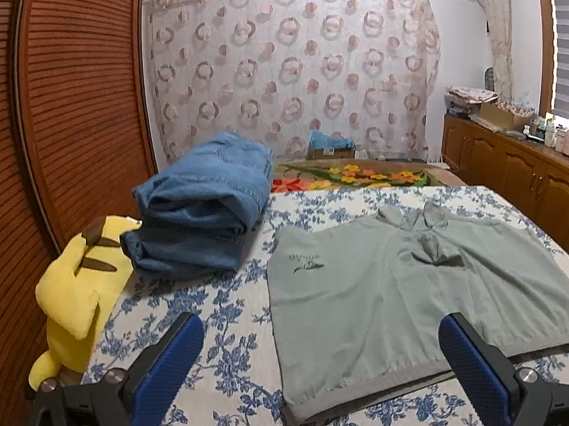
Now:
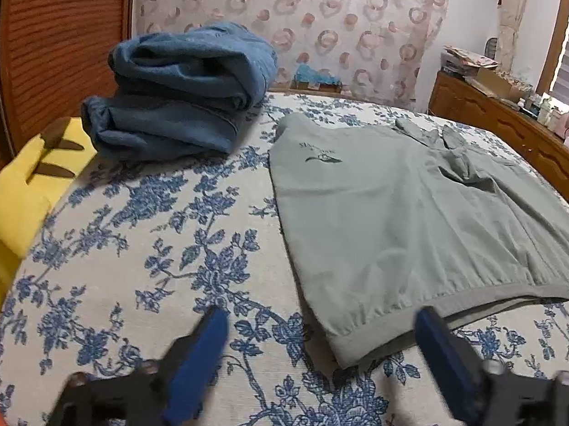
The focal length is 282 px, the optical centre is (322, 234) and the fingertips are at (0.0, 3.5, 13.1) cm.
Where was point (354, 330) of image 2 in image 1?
[306, 402]
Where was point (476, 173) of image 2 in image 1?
[444, 253]
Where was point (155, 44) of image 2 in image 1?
[165, 193]
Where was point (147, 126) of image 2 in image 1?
[172, 256]
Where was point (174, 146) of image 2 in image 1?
[195, 268]
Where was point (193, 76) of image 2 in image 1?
[198, 216]
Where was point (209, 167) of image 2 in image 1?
[223, 282]
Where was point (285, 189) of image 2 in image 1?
[276, 300]
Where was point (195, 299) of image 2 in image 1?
[216, 382]
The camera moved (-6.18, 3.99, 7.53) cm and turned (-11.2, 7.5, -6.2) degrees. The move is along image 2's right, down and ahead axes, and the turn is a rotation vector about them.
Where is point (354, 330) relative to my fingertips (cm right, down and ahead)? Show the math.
In image 1: (306, 402)
Lens distortion: too large to triangulate
Depth ≈ 11.9 cm
Right of the camera ≈ 1.4 cm
Down from the camera ≈ 4.2 cm
Offset = (right, down, depth) - fingertips = (1.4, 4.2, 11.9) - (0.0, 3.5, 13.1) = (1.4, 0.7, -1.2) cm
Would the fingertips close on that exact spot? yes
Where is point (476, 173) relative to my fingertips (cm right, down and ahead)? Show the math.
In image 1: (444, 253)
Lens distortion: too large to triangulate
Depth ≈ 27.5 cm
Right of the camera ≈ 17.2 cm
Down from the camera ≈ -6.8 cm
Offset = (right, down, depth) - fingertips = (17.2, -6.8, 27.5) - (0.0, 3.5, 13.1) = (17.2, -10.3, 14.4) cm
Would the fingertips close on that exact spot? no
